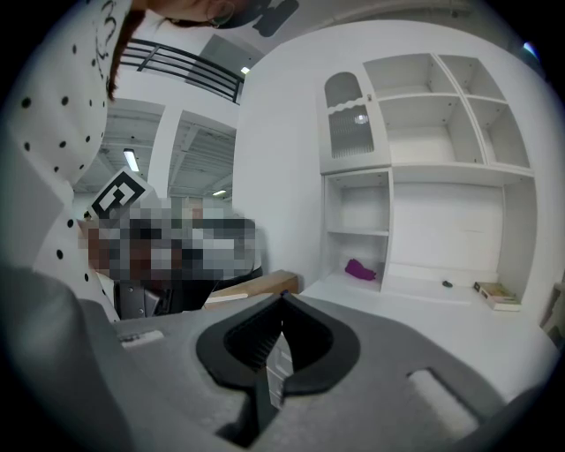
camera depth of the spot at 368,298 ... 0.4 m
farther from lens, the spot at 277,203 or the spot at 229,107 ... The spot at 229,107
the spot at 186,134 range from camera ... 1.7 m
